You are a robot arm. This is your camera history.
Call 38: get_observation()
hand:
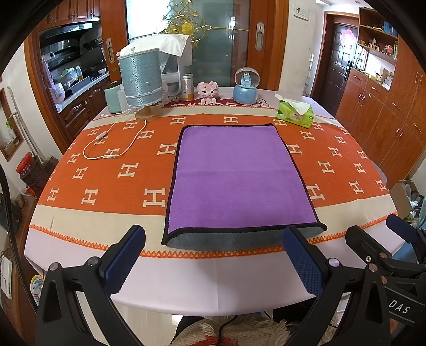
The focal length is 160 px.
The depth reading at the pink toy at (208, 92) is 56 cm.
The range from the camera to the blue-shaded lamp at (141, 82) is 39 cm.
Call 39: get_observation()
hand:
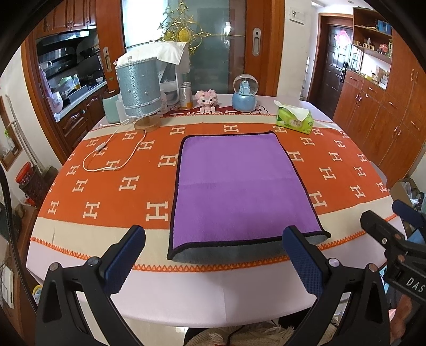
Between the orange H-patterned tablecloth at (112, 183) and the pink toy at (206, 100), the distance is 44 cm.
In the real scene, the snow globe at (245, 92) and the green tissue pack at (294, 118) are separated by 22 cm, point to point.
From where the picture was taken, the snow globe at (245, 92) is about 56 cm away.
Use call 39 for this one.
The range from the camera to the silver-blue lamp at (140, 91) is 39 cm.
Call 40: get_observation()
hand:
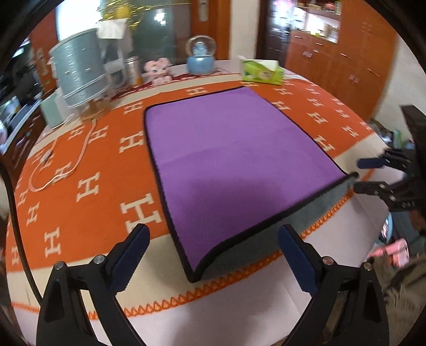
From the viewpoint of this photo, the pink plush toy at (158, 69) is 41 cm away.
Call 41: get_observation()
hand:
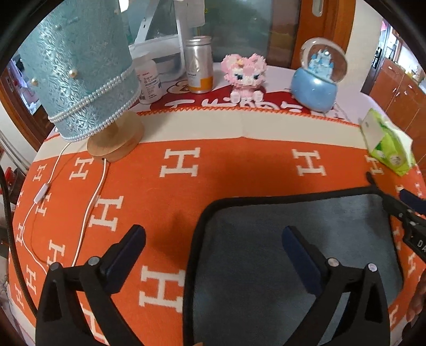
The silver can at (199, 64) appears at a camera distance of 24 cm.
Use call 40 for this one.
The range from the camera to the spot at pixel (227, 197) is 20 cm.
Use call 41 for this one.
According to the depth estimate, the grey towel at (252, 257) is 13 cm from the camera.
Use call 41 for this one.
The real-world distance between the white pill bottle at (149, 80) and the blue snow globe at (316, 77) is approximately 31 cm.
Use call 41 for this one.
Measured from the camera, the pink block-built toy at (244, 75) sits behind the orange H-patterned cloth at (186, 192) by 5 cm.
